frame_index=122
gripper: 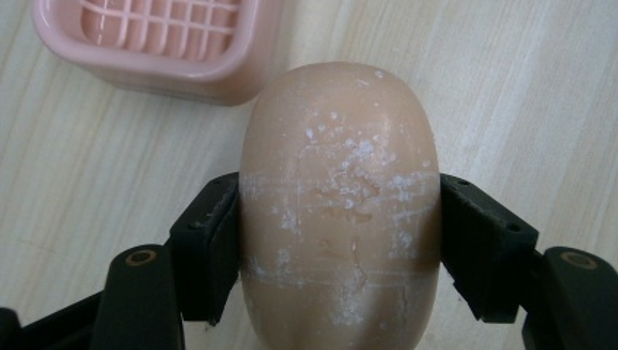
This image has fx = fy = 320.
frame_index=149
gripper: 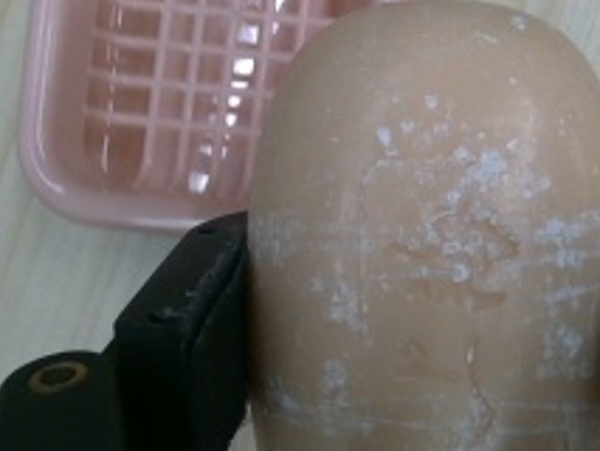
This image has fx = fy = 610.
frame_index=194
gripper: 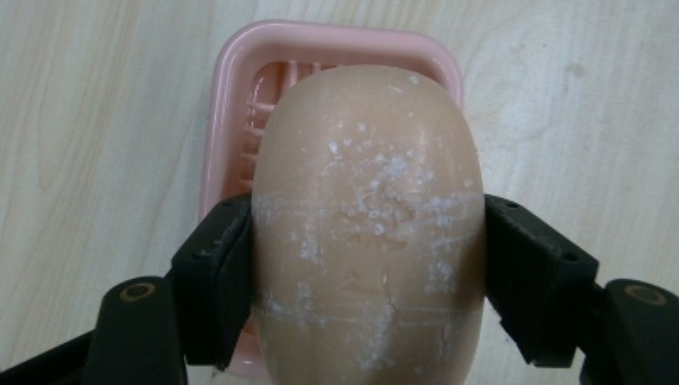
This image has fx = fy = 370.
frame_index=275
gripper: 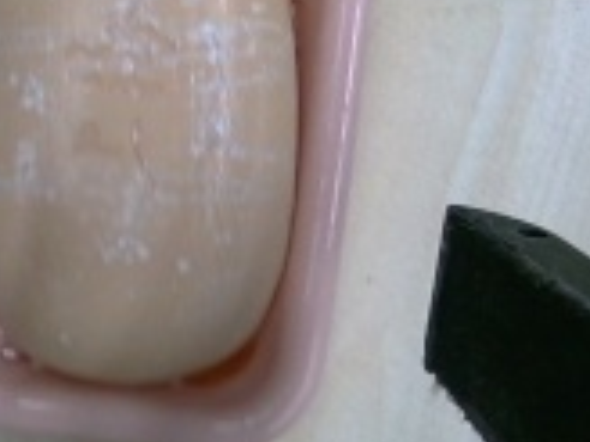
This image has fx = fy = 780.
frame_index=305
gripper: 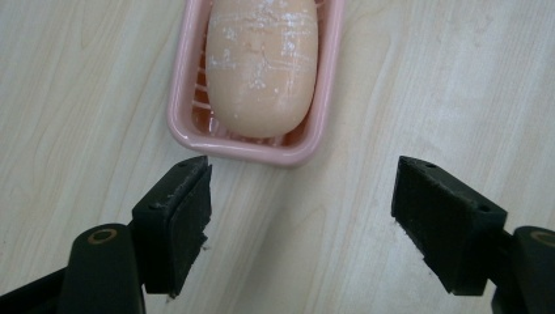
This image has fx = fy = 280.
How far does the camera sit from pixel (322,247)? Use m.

0.173

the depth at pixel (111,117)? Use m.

0.185

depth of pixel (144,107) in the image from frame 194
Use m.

0.154

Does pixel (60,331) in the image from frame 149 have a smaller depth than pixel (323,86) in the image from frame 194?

No

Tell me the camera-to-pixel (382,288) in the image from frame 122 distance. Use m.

0.075

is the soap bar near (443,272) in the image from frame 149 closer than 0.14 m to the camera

Yes

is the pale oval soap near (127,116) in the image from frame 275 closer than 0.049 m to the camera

No

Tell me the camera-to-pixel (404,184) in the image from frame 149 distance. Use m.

0.073

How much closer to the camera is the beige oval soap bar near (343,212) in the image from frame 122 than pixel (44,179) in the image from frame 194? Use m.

0.080

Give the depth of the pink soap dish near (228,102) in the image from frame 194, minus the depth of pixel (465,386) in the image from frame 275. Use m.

0.026

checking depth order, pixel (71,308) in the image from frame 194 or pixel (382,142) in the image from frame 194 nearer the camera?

pixel (382,142) in the image from frame 194

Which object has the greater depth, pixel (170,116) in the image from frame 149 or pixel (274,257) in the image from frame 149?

pixel (170,116) in the image from frame 149

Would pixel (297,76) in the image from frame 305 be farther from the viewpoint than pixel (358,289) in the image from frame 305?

No

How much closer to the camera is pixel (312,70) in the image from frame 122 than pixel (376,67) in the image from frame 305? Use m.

0.094

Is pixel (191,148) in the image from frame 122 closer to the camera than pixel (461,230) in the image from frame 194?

No

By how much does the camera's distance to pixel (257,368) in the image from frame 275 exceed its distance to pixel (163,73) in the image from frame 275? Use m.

0.021

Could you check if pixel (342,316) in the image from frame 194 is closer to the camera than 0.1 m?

Yes

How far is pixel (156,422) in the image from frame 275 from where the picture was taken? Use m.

0.135

